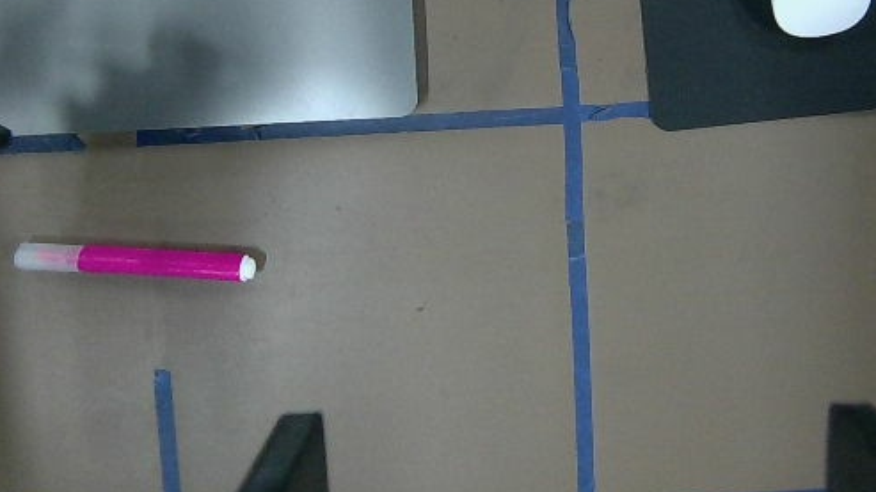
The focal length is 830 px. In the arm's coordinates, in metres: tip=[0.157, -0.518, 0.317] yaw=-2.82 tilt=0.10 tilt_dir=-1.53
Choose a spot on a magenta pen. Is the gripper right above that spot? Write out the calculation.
Magenta pen: pixel (235, 267)
Going straight down, the gripper lands at: (521, 227)
Gap right in the picture ≈ -0.161 m
Gap up in the picture ≈ -0.017 m
Picture right, in the arm's axes = (cos(yaw), sin(yaw)) = (cos(-2.82), sin(-2.82)) = (-0.949, -0.316)
Picture up, in the arm's axes = (-sin(yaw), cos(yaw)) = (0.316, -0.949)
Move = gap right × picture right + gap up × picture up = -0.161 × (-0.949, -0.316) + (-0.017) × (0.316, -0.949) = (0.147, 0.067) m
New position = tip + move = (0.157, -0.518) + (0.147, 0.067) = (0.304, -0.451) m
Length of the move = √(0.147² + 0.067²) = 0.162 m
Lined up (within 0.02 m)? 0.162 ≥ 0.02, so no
